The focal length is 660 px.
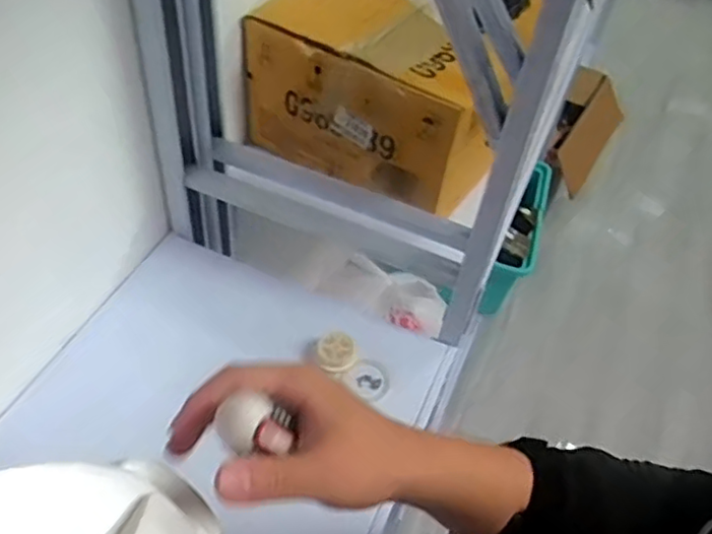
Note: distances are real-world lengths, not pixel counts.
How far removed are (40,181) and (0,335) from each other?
7.13 inches

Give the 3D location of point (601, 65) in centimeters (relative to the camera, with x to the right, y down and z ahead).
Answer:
(92.7, -76.1, 252.3)

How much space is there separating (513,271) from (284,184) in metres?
1.056

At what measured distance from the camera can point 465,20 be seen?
56.3 centimetres

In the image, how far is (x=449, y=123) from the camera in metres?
0.819

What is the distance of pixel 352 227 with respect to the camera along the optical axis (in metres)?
0.811

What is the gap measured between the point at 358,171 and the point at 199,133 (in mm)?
241

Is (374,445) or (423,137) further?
(423,137)

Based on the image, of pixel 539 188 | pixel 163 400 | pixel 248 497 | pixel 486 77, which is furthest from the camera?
pixel 539 188

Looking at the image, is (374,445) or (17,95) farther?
(17,95)

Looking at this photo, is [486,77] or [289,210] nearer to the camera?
[486,77]

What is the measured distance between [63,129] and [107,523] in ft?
1.765

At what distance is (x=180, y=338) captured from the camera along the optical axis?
2.686 feet

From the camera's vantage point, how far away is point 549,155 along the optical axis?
7.531 ft

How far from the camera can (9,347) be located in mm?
754

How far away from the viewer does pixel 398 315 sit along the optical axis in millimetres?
1665

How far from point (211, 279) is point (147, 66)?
27.6 cm

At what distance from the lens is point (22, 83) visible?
0.707 meters

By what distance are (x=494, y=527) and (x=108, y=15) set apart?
0.598m

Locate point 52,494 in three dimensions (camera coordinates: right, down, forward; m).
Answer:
(-0.146, 0.110, 0.318)

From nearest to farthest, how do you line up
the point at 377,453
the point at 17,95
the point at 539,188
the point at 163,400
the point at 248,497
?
the point at 248,497 → the point at 377,453 → the point at 17,95 → the point at 163,400 → the point at 539,188

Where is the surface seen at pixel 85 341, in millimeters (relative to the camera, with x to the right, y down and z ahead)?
(-322, 89, 787)

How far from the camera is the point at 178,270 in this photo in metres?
0.844
